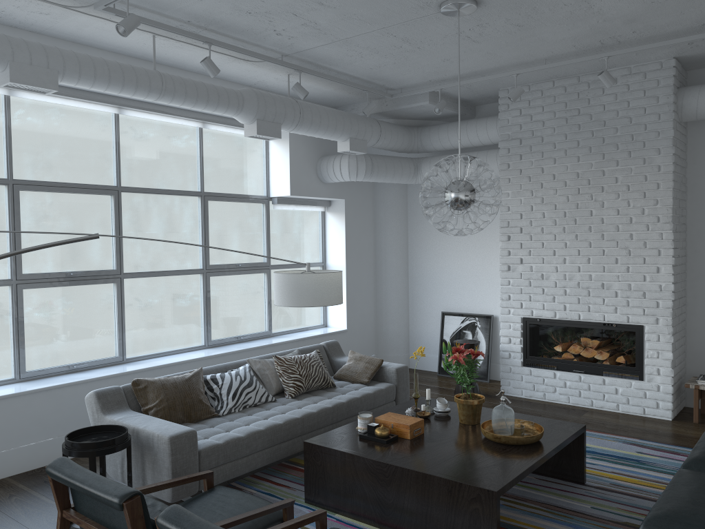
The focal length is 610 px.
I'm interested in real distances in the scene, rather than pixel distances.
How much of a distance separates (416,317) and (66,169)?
55.7ft

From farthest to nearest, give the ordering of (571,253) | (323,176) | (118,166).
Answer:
(323,176) → (571,253) → (118,166)

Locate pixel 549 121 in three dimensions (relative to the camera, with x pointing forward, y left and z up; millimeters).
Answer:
(6058, -1950, 1417)

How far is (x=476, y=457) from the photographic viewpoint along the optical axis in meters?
3.49

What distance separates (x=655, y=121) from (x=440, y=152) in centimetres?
262

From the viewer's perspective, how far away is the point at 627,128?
5.61m

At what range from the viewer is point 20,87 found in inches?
153

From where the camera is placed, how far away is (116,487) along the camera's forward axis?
2.42m

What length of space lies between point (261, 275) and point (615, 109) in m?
23.1

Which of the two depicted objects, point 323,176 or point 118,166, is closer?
point 118,166

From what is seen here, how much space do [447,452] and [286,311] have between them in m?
25.7

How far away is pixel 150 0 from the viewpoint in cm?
394

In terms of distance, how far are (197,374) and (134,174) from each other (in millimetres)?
20122

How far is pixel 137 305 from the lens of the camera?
2190cm

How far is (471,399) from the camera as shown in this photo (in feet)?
13.5

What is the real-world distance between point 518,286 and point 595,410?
1404 mm

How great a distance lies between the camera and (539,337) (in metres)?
6.22

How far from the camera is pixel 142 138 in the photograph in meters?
22.5

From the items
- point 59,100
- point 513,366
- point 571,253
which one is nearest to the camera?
point 59,100

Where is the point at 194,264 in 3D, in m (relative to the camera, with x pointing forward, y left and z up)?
(24.75, 6.40, -0.01)

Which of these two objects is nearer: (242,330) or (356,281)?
(356,281)

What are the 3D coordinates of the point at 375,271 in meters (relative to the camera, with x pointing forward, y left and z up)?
(7.84, -0.30, -0.09)

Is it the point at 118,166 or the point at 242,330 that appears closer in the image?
the point at 118,166
